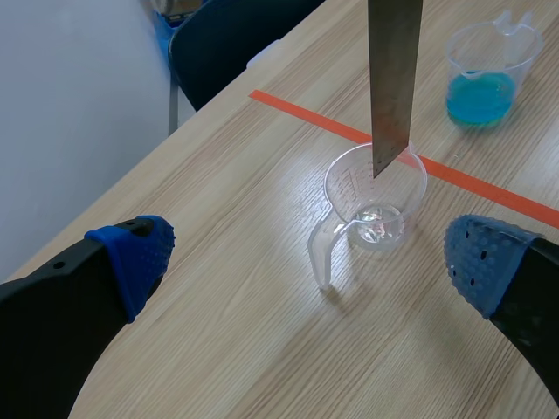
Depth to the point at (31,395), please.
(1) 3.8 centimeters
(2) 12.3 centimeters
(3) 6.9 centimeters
(3) 6.9 centimeters
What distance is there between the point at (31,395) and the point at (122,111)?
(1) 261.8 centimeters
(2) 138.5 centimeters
(2) 138.5 centimeters
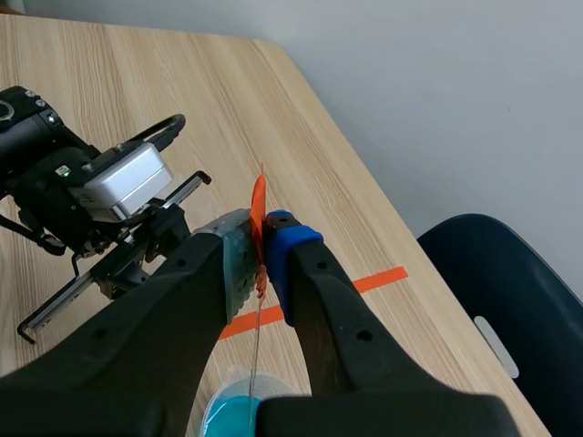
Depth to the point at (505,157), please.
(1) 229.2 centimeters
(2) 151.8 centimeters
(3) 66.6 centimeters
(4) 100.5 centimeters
(4) 100.5 centimeters
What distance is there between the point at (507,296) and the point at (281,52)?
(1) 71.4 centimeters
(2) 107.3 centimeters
(1) 71.4 centimeters
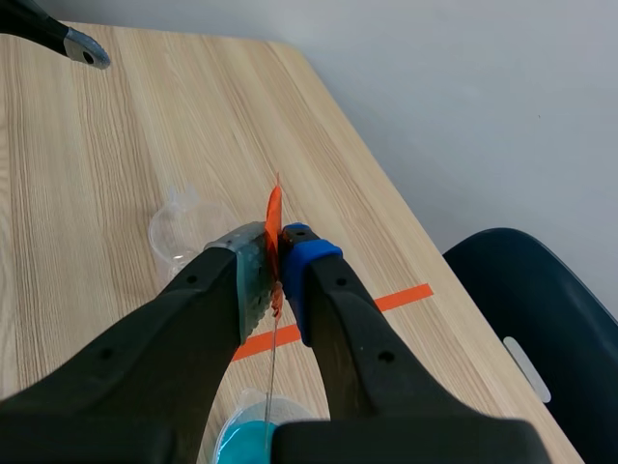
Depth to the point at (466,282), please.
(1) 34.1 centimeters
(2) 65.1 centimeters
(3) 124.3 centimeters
(2) 65.1 centimeters
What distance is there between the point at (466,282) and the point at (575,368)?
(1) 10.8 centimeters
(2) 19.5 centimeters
(2) 19.5 centimeters
